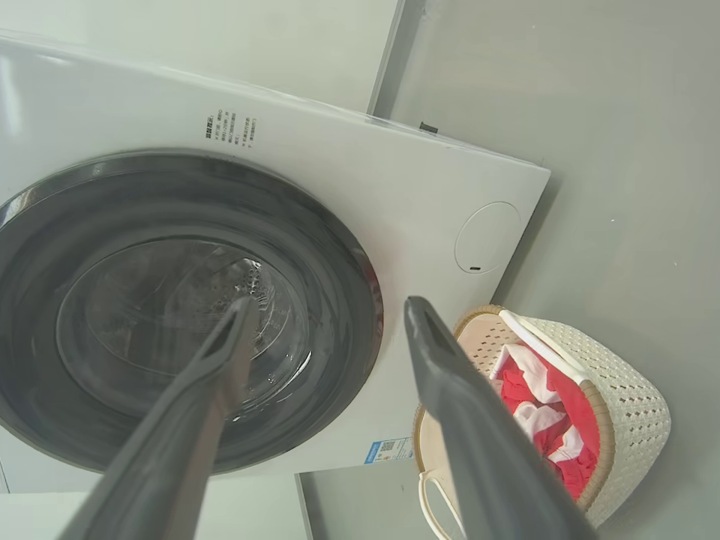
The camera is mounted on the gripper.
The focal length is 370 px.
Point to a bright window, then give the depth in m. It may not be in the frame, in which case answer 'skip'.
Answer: skip
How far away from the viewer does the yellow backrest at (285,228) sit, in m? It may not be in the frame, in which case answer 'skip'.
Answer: skip
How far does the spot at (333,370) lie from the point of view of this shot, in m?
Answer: 0.510 m
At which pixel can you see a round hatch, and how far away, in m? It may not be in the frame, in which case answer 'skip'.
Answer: (487,238), 0.530 m
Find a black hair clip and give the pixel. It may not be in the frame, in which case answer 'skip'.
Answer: skip
